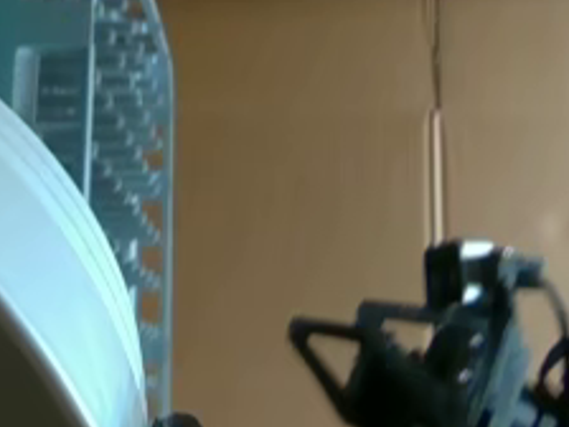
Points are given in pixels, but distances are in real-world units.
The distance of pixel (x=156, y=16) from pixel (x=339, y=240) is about 0.458 metres.
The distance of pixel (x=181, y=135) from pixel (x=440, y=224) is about 0.383 metres.
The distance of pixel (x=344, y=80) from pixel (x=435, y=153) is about 0.166 metres.
